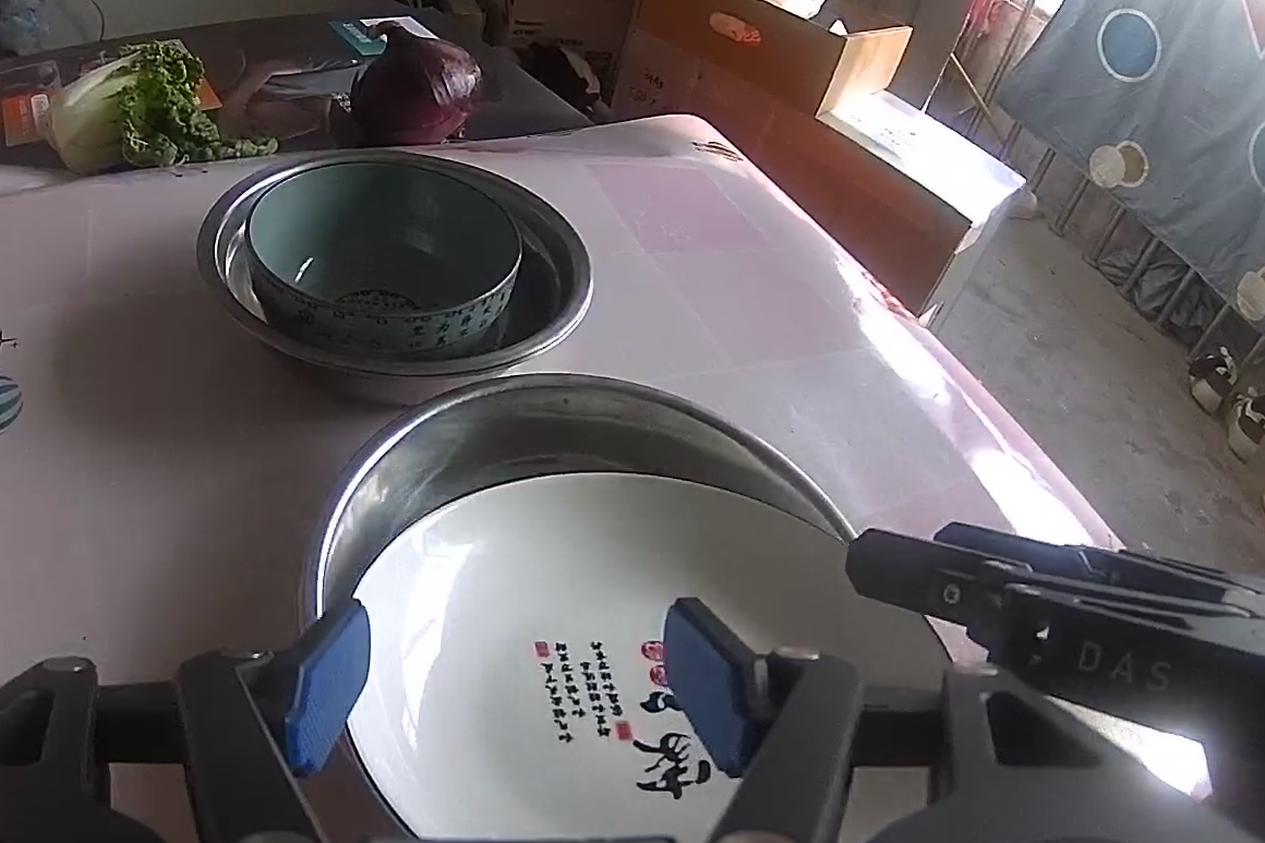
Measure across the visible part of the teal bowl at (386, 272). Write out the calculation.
Actual size: about 11.3 cm
Edge pixels: (245, 237), (516, 272)
Apparent size = sqrt((516 - 245)^2 + (272 - 237)^2) = 273 px
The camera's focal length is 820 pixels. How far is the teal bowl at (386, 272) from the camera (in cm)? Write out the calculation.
Distance = focal length * actual size / apparent size = 820 * 11.3 / 273 = 33.9 cm
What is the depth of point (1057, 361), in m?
1.505
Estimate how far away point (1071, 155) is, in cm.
192.3
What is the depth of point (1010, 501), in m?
0.374
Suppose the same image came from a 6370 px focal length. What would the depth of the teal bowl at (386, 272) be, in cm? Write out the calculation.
Distance = focal length * actual size / apparent size = 6370 * 11.3 / 273 = 263.7 cm
